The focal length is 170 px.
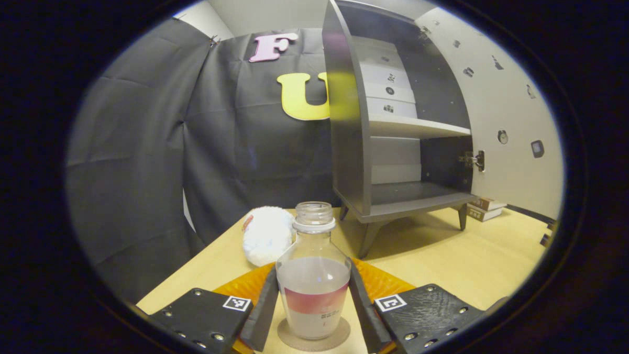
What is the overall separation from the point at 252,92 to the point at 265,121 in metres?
0.209

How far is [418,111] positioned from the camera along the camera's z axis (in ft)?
1.838

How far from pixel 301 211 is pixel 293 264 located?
4.6 cm

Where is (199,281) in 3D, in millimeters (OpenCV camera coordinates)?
(-263, 272, 237)

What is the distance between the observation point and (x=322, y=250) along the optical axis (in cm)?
11.1

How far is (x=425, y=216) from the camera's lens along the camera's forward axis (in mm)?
535

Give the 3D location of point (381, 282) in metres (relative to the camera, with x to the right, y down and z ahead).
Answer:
(0.047, 0.083, 0.088)

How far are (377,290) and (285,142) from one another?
2.386ft

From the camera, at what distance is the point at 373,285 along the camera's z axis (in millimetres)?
86

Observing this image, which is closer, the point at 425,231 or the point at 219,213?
the point at 425,231

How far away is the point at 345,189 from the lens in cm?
41.4

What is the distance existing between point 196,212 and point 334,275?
3.178 feet

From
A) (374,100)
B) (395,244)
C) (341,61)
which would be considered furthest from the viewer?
(374,100)

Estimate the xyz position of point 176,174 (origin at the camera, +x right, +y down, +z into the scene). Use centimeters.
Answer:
(-70.4, -1.8, 63.8)

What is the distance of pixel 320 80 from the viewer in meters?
0.716

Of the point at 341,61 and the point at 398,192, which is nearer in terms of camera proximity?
the point at 341,61

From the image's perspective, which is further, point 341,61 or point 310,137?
point 310,137

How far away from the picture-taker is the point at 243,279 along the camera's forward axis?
0.094 metres

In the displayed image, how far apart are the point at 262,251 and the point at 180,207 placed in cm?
66.4

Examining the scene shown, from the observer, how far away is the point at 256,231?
35.2 centimetres

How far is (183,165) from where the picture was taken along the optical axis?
69.8cm

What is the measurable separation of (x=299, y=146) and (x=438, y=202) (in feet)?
1.971

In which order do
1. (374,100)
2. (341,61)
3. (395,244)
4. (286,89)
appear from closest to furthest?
(341,61) → (395,244) → (374,100) → (286,89)
